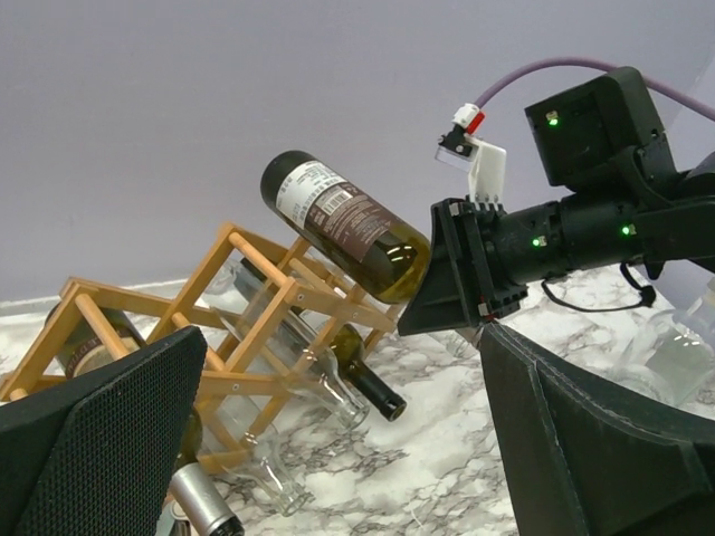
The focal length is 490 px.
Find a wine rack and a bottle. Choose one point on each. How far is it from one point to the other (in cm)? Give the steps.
Wine rack: at (86, 298), depth ≈ 41.0 cm
Bottle: at (345, 223), depth ≈ 44.3 cm
Offset across the image ≈ 23.0 cm
Depth offset = 44.3 - 41.0 = 3.3 cm
Distance = √(offset across the image² + depth offset²) = √(23.0² + 3.3²) = 23.2 cm
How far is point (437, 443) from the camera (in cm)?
59.8
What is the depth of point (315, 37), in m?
0.59
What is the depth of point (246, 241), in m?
0.49
